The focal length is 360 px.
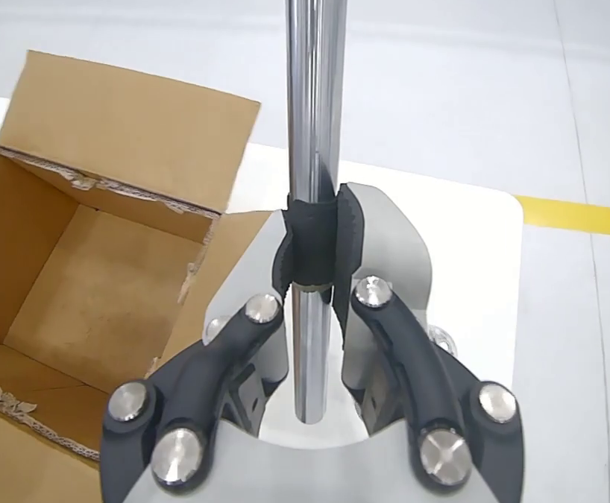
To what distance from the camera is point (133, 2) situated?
1364 mm

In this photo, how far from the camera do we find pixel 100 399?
1.481 feet

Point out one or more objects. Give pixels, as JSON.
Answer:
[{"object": "long polished steel rod", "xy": [313, 24]}]

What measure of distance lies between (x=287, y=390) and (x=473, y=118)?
1.075 meters

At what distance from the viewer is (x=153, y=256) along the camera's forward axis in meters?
0.516

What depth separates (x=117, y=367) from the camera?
1.593 feet

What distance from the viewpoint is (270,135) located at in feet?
3.826

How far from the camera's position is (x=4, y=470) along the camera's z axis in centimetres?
31.4

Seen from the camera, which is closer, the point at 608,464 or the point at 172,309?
the point at 172,309

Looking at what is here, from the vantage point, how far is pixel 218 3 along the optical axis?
1.351 m

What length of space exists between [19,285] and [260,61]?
1.070 metres

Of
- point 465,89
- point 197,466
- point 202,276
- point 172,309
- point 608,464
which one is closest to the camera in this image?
point 197,466

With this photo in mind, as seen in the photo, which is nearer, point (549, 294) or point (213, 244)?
point (213, 244)

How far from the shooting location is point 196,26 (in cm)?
132.0

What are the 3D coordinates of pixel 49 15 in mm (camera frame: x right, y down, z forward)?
(-1055, -946, 1359)

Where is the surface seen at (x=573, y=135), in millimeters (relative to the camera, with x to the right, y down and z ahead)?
(898, -369, 1083)

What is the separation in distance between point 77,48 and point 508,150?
1612 mm

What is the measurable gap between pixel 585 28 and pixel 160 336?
5.919ft
